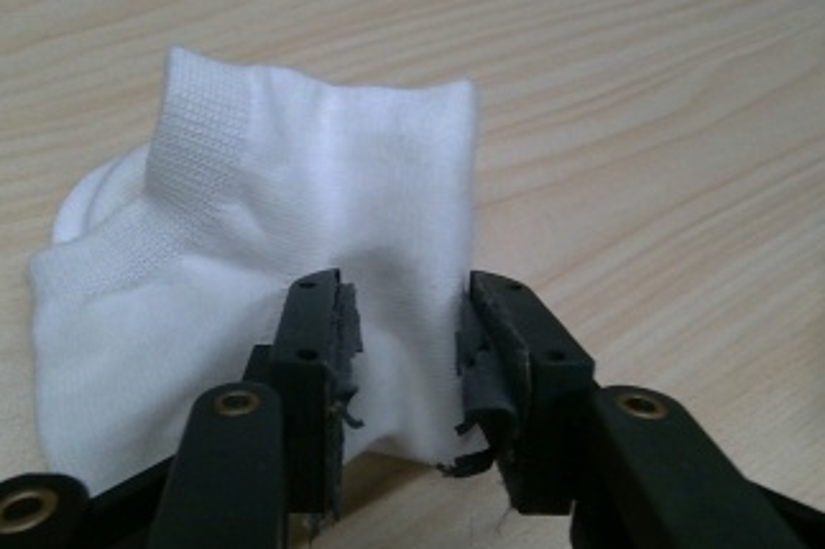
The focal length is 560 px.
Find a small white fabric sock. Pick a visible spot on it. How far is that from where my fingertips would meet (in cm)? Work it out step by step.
Where the fingertips would meet: pixel (405, 328), depth ≈ 11.4 cm
Small white fabric sock: pixel (300, 174), depth ≈ 10.8 cm
Forward = object depth - fingertip depth = 10.8 - 11.4 = -0.6 cm
Right of the fingertips ≈ -2.1 cm
Down from the fingertips ≈ -3.0 cm
Distance = sqrt(forward^2 + right^2 + down^2) = sqrt((-0.6)^2 + (-2.1)^2 + (-3.0)^2) = 3.7 cm
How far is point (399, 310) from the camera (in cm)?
9.3
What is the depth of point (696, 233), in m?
0.15
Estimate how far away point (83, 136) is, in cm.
13.4
